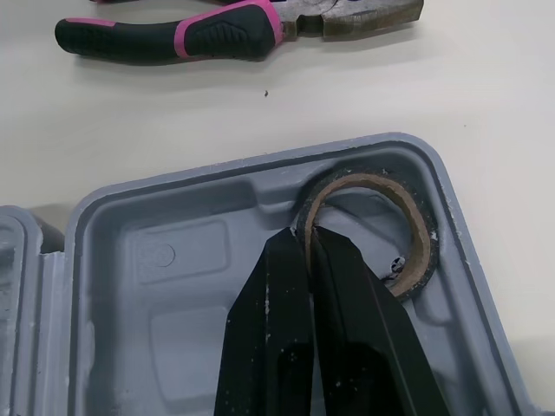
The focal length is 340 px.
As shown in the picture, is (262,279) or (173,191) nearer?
(262,279)

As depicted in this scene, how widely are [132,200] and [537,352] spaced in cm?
13.1

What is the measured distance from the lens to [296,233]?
9.8 centimetres

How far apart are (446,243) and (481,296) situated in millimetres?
16

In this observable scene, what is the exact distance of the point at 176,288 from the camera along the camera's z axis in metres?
0.106

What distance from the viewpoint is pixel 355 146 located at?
103mm

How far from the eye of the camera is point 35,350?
0.096 m

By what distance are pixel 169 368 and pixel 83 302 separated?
33 millimetres

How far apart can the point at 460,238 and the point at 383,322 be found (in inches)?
1.71

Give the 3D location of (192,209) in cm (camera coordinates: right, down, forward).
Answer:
(-2.9, 0.0, 11.3)

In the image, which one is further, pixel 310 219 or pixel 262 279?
pixel 310 219

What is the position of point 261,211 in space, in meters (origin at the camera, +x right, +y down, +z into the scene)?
(-0.006, 0.001, 0.109)

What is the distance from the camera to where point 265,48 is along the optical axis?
0.133 metres

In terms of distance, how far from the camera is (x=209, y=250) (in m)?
0.109

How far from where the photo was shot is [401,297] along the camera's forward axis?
91 millimetres

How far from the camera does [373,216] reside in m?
0.106

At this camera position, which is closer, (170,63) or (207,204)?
(207,204)

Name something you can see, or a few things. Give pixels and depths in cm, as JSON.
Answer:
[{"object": "brown tape roll", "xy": [418, 237], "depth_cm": 9.6}]
